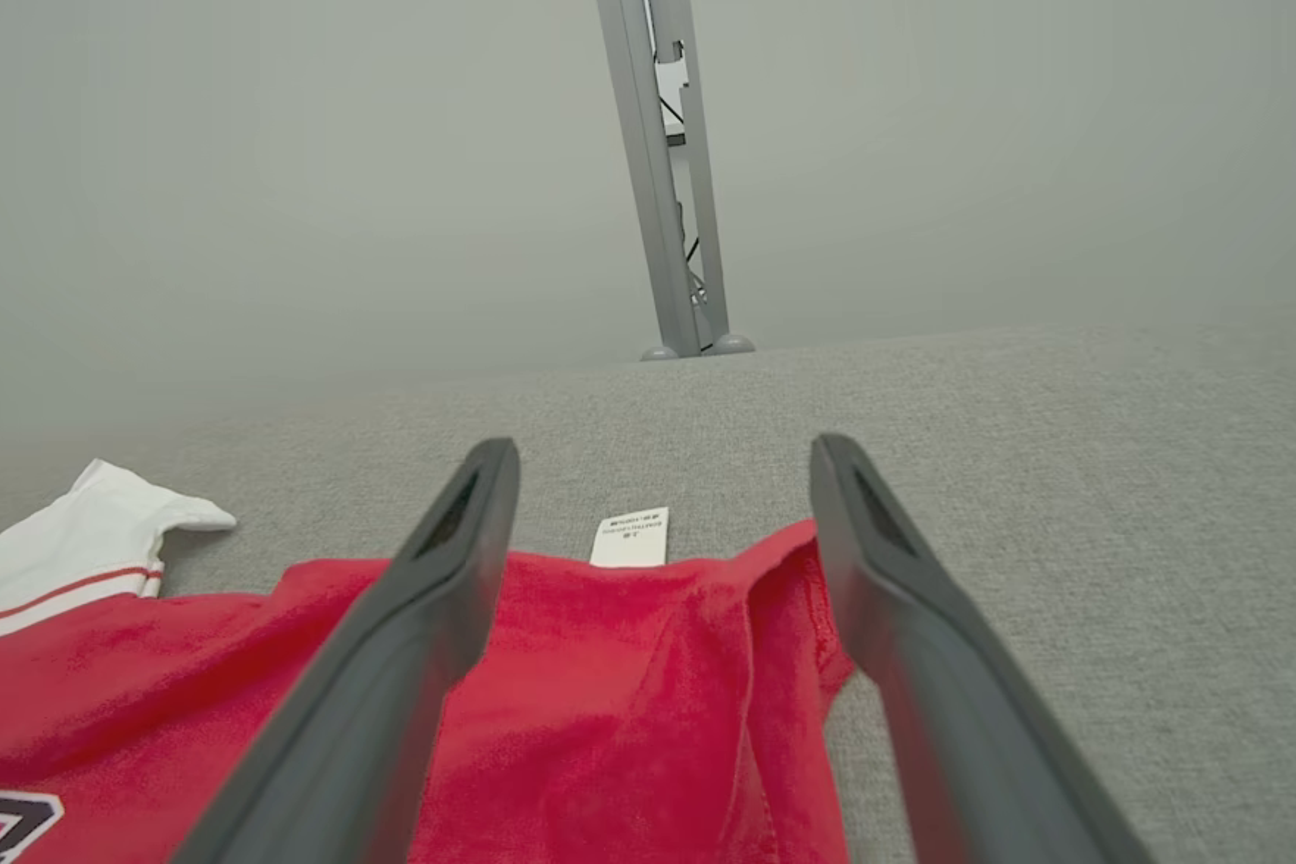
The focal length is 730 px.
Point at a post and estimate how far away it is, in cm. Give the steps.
Pixel: (648, 100)
Opposite edges: (614, 85), (701, 72)
Span in pixels = √((701 - 614)² + (85 - 72)²) = 88 px
True span ≈ 7.3 cm
Distance from the camera = focal length · true span / span in pixels = 730 · 7.3 / 88 = 60.6 cm
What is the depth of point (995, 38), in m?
0.552
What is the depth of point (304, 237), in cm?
69.5
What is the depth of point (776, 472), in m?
0.282
